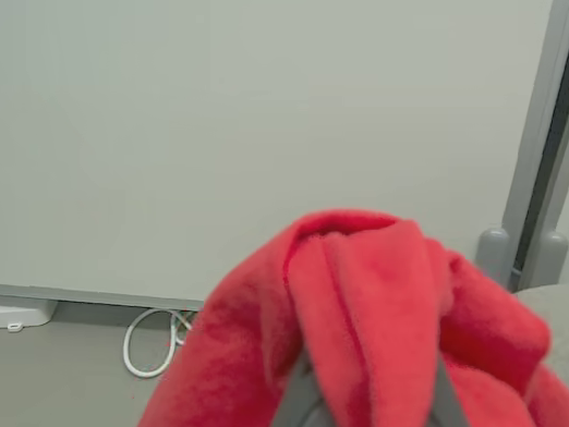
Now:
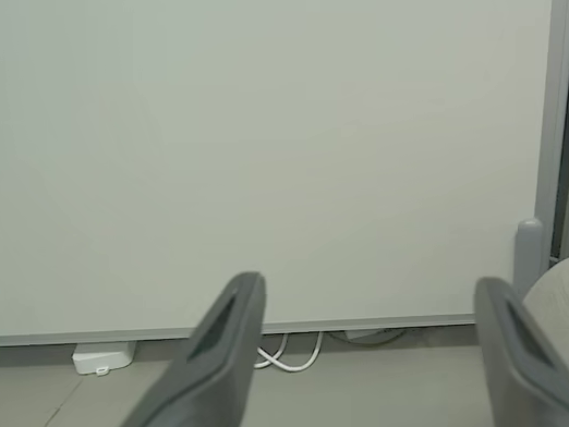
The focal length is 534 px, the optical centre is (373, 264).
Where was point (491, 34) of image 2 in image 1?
[481, 18]
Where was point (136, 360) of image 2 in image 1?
[54, 320]
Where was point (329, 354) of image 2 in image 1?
hidden
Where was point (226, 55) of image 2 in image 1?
out of view
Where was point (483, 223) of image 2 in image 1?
[445, 226]
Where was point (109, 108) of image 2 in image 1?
[38, 38]
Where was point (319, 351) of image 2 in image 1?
hidden
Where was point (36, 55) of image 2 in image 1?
out of view
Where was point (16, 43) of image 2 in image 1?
out of view
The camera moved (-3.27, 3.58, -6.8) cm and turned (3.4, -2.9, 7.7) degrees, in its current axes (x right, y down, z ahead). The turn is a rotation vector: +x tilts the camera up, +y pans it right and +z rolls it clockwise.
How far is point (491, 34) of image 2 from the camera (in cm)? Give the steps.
Same point in image 1: (481, 18)
Lens distortion: small
Without the rotation = (481, 18) rotated by (-3.4, 2.9, -7.7) degrees = (475, 39)
Parallax in x = 475 - 491 = -16 px
Pixels from centre = 475 - 373 = 102 px
Depth = (focal length * move right - pixels from centre * move ahead) / parallax = (534 * (-3.27) - 102 * (-6.8)) / (-16) = (-1746.18 - (-693.6)) / (-16) = -1052.58 / (-16) = 65.8 cm
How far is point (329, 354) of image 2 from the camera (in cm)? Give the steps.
Same point in image 1: hidden, so can't triangulate
Depth ≈ 91.7 cm
